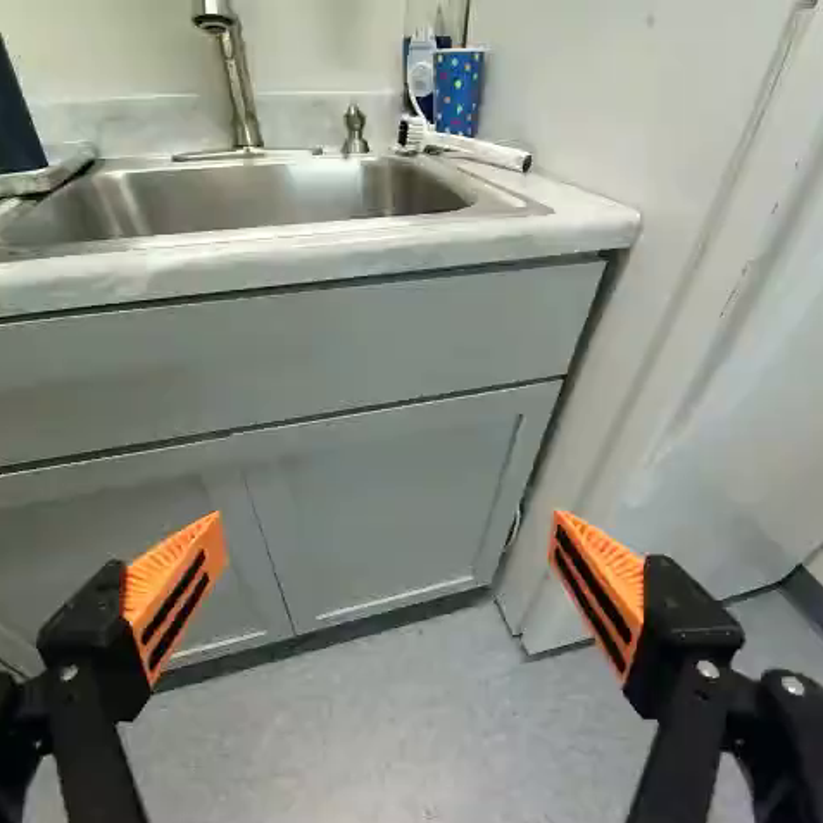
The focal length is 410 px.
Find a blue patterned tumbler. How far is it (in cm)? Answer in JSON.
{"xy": [458, 99], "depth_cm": 61.7}
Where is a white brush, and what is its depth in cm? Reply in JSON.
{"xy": [420, 137], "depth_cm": 66.6}
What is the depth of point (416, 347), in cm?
41.2
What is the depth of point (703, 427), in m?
0.38
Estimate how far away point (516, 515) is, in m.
0.61
